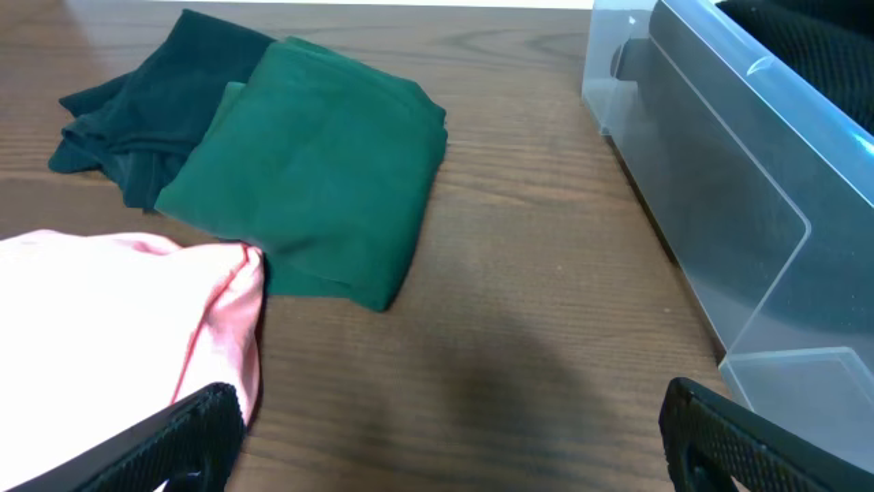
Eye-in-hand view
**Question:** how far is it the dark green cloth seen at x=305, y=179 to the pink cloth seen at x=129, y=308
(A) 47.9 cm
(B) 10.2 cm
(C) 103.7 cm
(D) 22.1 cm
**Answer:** (B)

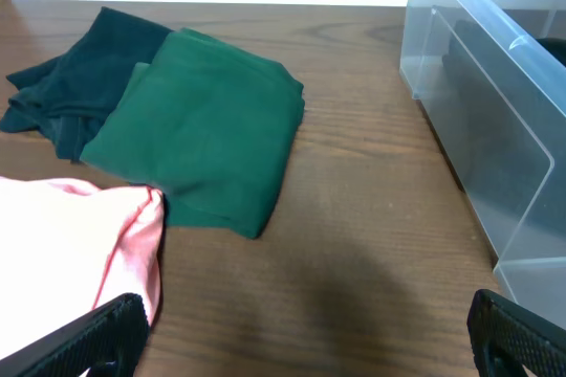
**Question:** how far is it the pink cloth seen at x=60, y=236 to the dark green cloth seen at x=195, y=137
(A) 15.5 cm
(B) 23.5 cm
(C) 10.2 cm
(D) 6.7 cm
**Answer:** (C)

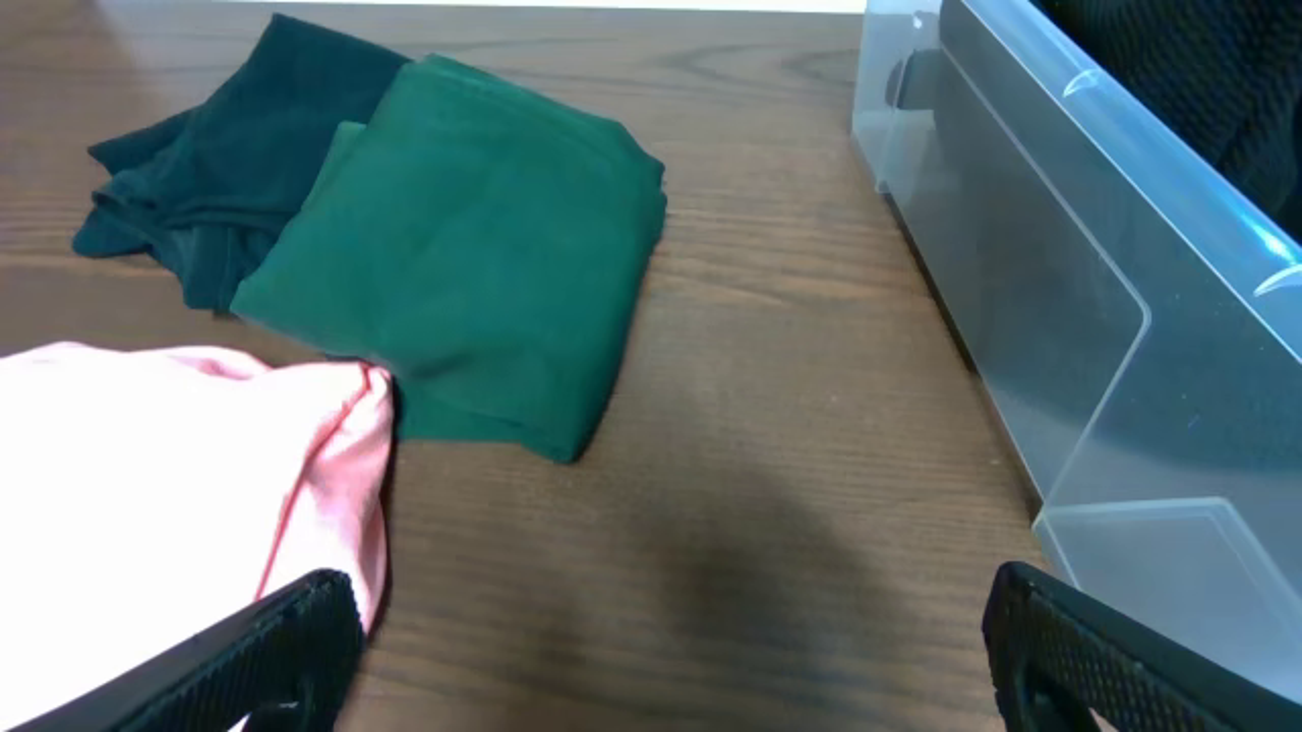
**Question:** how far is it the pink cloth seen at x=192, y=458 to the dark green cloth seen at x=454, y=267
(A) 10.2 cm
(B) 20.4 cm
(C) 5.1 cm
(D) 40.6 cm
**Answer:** (A)

